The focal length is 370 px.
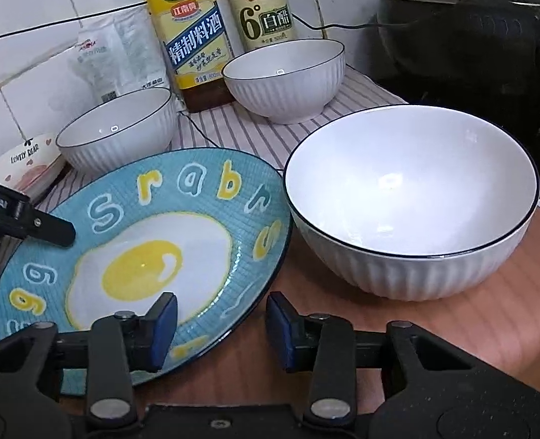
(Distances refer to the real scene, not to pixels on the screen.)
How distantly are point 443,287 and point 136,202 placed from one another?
0.226 meters

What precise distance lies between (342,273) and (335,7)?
0.440 meters

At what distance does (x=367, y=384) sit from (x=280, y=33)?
1.258 feet

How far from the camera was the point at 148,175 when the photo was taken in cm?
27.9

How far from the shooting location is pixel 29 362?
0.063 meters

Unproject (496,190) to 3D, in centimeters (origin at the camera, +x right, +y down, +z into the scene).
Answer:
(11.7, -1.4, 16.4)

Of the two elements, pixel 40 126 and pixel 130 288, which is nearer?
pixel 130 288

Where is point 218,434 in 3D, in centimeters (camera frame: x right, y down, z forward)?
(-0.7, 3.5, 5.2)

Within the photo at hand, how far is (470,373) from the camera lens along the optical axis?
65 millimetres

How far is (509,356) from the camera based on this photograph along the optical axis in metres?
0.131

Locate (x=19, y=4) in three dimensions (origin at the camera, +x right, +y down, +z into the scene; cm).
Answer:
(-31.4, -28.4, 33.9)

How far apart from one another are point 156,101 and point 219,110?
0.082 metres

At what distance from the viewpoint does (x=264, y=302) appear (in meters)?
0.187

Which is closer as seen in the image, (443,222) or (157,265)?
(443,222)

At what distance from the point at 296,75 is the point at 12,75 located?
39.5cm

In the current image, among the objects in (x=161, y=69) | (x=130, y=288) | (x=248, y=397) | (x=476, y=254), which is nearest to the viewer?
(x=476, y=254)

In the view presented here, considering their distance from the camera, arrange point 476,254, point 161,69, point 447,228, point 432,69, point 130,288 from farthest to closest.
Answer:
point 161,69, point 432,69, point 130,288, point 447,228, point 476,254

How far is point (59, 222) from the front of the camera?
229 mm

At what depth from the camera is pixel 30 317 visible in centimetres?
19.1

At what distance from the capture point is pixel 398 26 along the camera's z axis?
1.069 feet

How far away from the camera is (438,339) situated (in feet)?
0.273

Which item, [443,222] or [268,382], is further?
[443,222]

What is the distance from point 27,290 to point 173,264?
0.343ft
